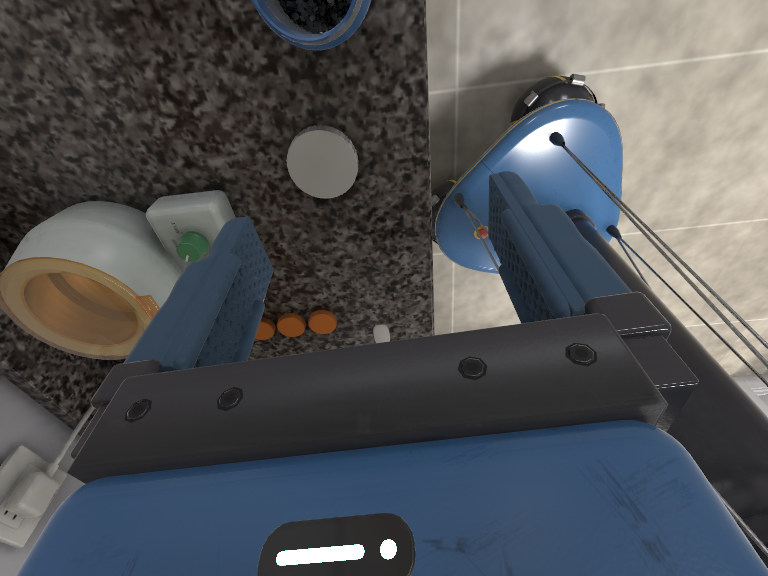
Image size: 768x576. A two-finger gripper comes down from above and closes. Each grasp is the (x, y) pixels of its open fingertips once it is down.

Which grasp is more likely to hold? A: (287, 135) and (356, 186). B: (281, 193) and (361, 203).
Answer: A

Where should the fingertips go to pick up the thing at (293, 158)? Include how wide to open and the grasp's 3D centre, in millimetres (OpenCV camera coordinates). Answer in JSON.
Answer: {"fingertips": [[279, 146], [365, 175]], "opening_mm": 90, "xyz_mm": [-62, -129, 372]}

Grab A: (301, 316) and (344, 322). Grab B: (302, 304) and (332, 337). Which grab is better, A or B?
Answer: B

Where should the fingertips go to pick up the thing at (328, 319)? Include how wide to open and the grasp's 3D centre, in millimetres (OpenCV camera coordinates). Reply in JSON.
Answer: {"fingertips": [[309, 303], [334, 334]], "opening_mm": 70, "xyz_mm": [-88, 45, 519]}

